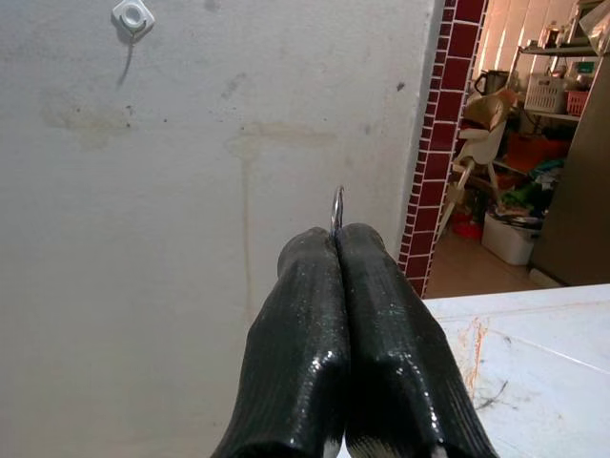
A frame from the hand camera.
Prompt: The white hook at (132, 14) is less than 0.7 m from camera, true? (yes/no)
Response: yes

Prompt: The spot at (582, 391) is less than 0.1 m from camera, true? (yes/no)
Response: no

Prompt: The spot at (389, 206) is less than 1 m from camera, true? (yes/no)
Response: yes

